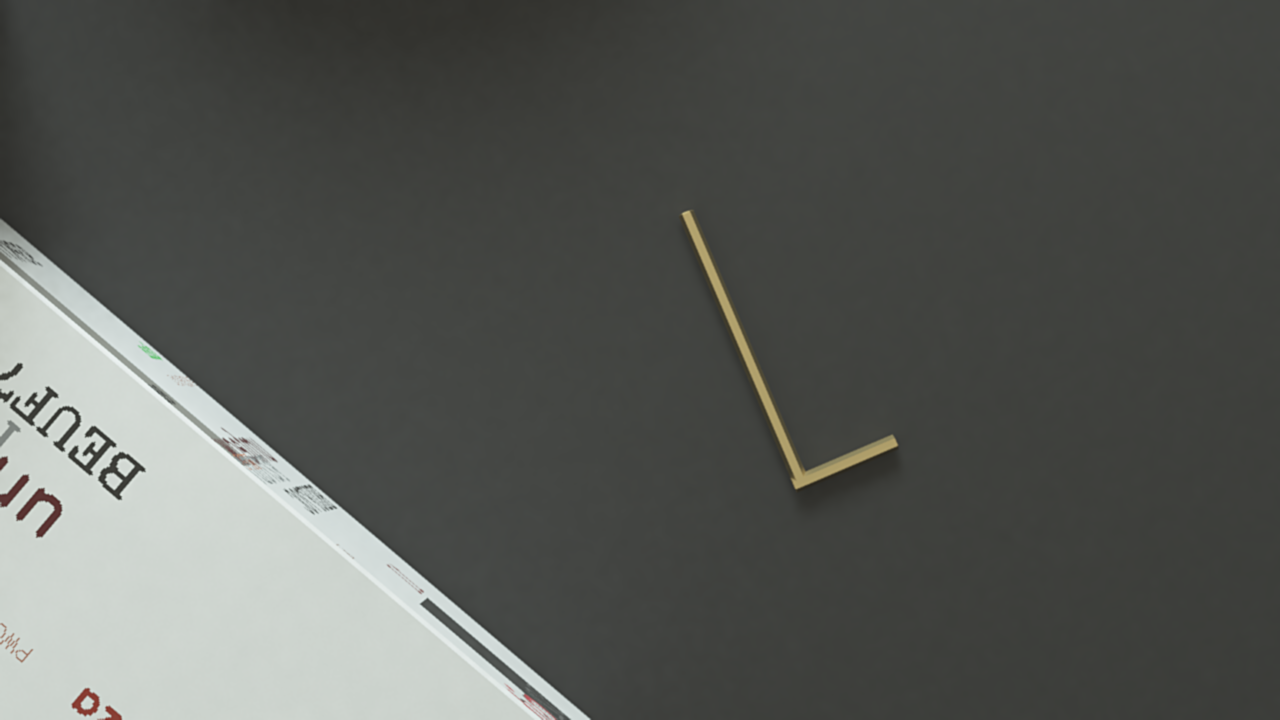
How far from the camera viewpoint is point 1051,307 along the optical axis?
0.677 m

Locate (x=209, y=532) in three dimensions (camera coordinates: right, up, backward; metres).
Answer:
(-0.085, -0.034, -0.600)

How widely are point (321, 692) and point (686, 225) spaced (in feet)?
0.467

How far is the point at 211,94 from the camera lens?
67.8 centimetres

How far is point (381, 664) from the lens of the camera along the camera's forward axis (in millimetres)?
599

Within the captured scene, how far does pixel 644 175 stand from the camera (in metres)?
0.677

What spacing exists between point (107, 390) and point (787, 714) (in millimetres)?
174

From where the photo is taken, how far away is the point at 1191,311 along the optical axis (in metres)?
0.677

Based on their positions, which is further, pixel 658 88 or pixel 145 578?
pixel 658 88

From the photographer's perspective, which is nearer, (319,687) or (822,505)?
(319,687)

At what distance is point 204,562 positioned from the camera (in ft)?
1.968

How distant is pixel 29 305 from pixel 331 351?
92 mm

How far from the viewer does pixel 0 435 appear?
600 mm

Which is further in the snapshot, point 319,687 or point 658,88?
point 658,88

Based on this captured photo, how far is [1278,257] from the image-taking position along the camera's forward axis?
0.677 meters

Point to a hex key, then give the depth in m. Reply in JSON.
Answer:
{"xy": [761, 383], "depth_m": 0.673}

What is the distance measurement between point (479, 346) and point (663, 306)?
0.042 m

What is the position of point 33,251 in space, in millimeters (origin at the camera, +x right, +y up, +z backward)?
(-134, 24, -667)
